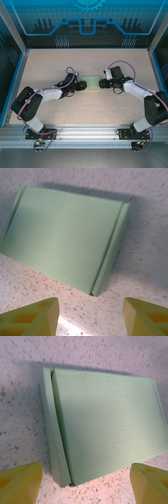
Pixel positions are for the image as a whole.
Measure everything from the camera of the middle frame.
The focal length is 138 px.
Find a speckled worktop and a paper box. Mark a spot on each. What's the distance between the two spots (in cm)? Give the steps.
Speckled worktop: pixel (165, 238), depth ≈ 15.9 cm
Paper box: pixel (64, 234), depth ≈ 15.7 cm
Difference in the image plane ≈ 11.7 cm
Depth difference = 15.9 − 15.7 = 0.2 cm
Total distance = √(difference in the image plane² + depth difference²) = √(11.7² + 0.2²) = 11.7 cm
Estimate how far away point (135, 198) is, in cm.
17.7
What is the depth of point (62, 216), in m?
0.162
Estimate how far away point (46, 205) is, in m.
0.172
